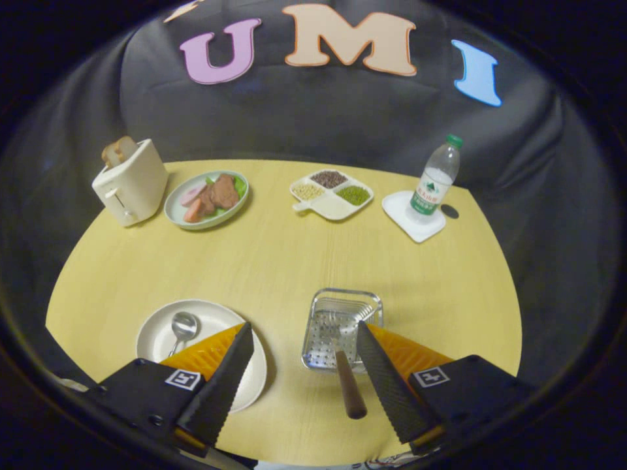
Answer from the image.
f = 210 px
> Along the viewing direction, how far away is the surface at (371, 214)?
From where the picture was taken, the surface at (371, 214) is about 44.5 cm away.
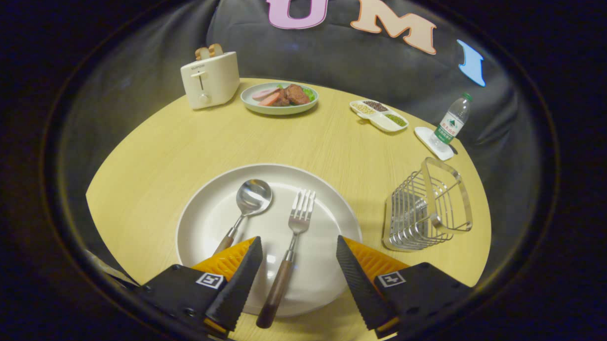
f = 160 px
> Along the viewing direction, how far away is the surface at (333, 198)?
From where the picture was taken, the surface at (333, 198) is about 20.5 cm away.
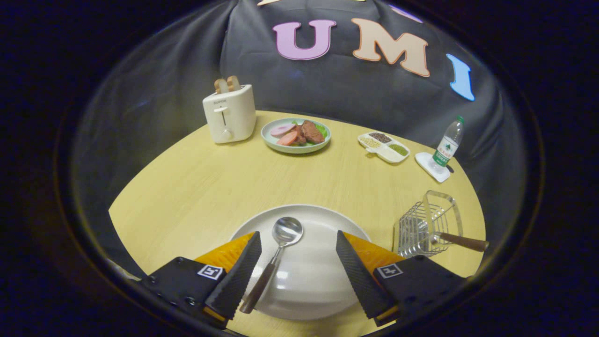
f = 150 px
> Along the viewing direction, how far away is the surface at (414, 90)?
From where the picture was taken, the surface at (414, 90) is about 41.3 cm away.
